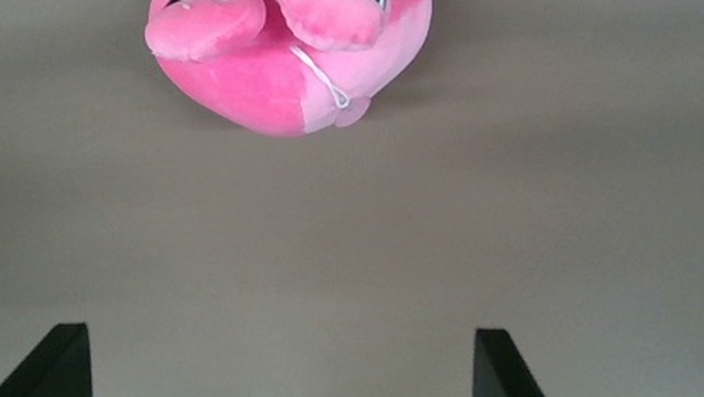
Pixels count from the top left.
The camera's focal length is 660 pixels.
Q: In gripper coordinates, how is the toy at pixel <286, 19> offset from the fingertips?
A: Left by 1.0 centimeters, up by 8.4 centimeters, forward by 16.8 centimeters
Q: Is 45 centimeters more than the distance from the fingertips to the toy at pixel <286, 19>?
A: Yes
